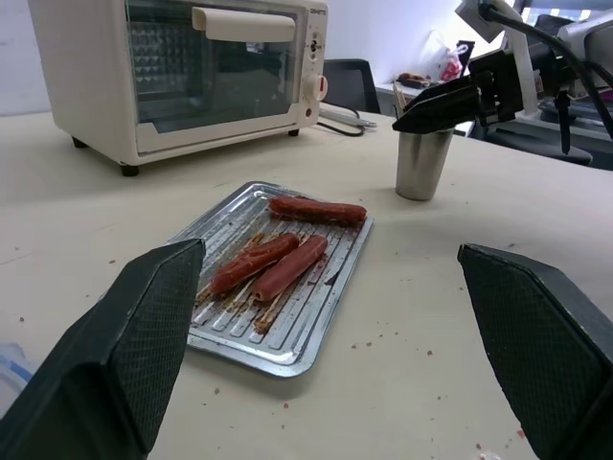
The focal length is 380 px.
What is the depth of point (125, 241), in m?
0.31
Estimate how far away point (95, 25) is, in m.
0.37
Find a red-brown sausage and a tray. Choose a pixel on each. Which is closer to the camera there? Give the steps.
Red-brown sausage: pixel (294, 208), depth ≈ 36.5 cm
Tray: pixel (275, 335), depth ≈ 23.0 cm
Depths: 23.0 < 36.5
Closer to the camera: tray
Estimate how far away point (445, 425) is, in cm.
19.6
